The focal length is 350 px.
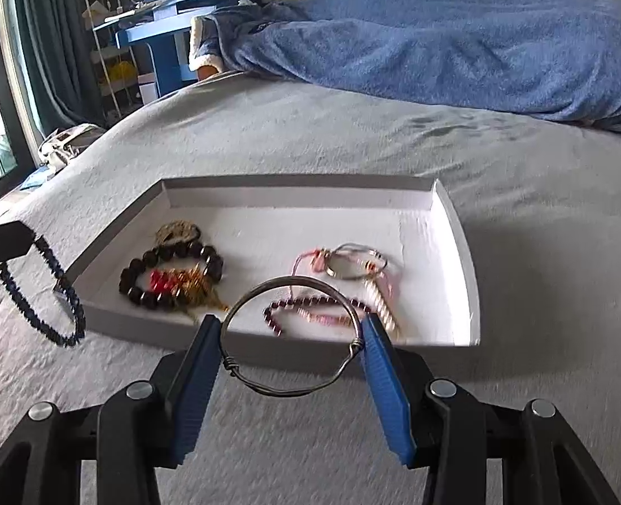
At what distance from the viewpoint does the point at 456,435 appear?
0.062 meters

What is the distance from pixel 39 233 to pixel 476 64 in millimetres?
929

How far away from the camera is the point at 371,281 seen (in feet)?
0.827

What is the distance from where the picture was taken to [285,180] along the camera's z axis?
335 millimetres

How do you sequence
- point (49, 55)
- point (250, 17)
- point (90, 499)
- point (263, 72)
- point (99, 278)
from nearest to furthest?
point (90, 499) < point (99, 278) < point (263, 72) < point (250, 17) < point (49, 55)

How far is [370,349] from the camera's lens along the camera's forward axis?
0.109 metres

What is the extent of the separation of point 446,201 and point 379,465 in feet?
0.695

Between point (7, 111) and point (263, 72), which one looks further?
point (7, 111)

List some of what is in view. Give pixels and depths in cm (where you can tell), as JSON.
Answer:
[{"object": "white tray", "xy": [468, 276], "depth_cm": 20.9}, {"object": "wire bangle", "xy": [293, 338]}, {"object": "grey bed", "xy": [547, 265], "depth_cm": 25.7}, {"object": "dark beaded bracelet", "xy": [44, 293]}]

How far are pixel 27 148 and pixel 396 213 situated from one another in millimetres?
2218

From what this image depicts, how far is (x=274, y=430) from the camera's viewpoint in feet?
0.559

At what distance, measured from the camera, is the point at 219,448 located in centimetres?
16.1

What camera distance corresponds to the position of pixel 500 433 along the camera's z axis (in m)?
0.065

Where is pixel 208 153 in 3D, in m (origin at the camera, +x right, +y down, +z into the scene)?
(-0.154, -0.150, 0.498)

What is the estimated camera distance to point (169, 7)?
1.157 metres

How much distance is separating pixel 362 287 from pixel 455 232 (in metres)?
0.082

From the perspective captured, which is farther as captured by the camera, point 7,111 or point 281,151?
point 7,111

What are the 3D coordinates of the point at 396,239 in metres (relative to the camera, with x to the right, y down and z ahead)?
(0.074, -0.011, 0.294)
